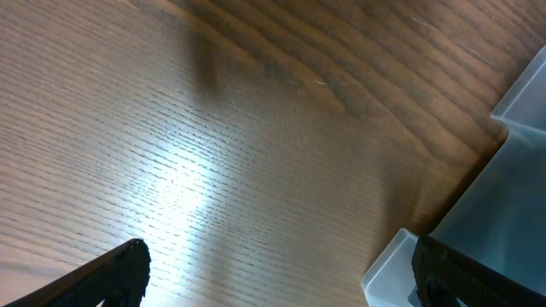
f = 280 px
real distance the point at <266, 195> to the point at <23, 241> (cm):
16
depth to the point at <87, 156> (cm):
17
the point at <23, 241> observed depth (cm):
18
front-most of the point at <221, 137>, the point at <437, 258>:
point at <437, 258>
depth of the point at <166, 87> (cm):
16
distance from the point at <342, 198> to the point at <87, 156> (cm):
17
